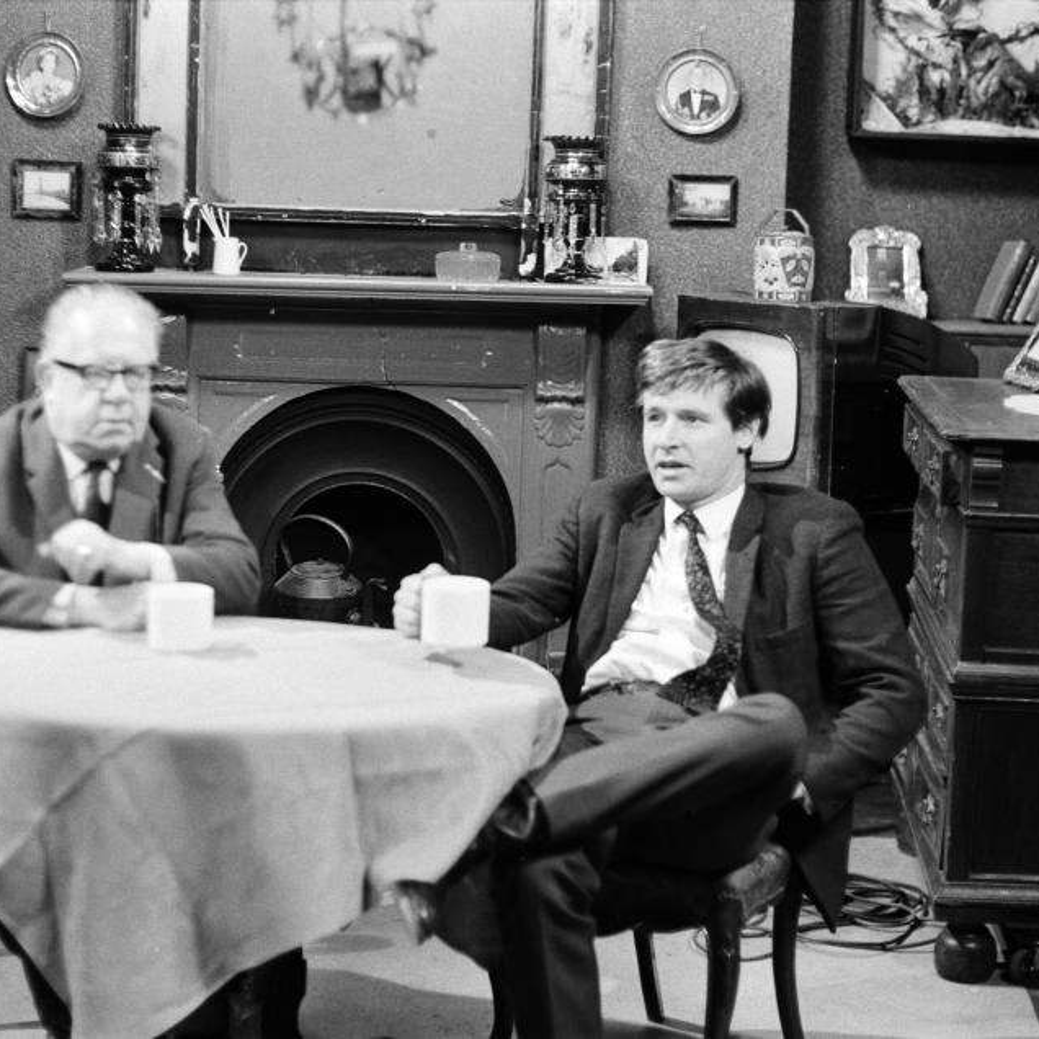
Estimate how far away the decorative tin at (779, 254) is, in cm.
525.0
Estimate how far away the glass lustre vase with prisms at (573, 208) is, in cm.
530.9
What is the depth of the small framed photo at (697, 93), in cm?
541.8
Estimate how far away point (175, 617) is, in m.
2.771
